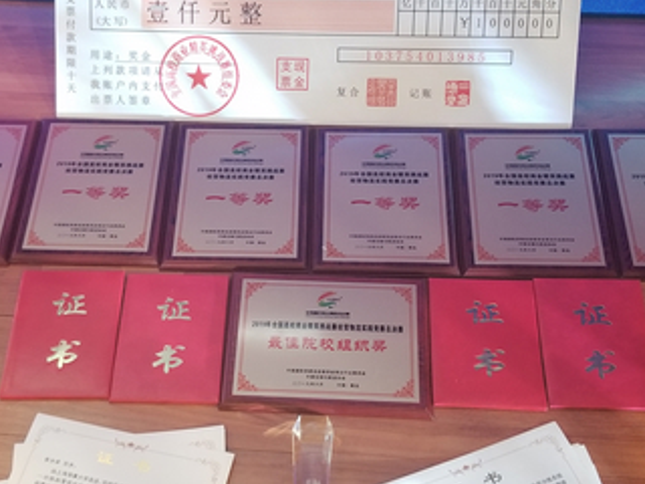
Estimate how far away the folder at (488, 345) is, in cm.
145.4
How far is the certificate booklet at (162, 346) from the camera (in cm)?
146.6
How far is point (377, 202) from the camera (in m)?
1.594
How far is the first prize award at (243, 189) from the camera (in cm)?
161.1
